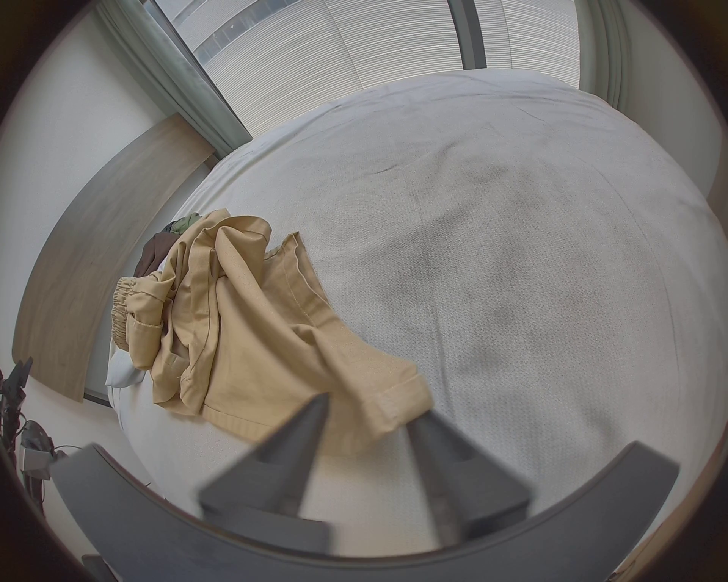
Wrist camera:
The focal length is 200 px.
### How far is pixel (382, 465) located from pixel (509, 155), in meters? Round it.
0.30 meters

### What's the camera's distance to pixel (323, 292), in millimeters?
157 millimeters

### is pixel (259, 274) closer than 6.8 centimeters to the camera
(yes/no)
no

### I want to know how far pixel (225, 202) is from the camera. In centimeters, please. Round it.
40 centimeters

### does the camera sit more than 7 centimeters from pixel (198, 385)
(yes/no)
yes

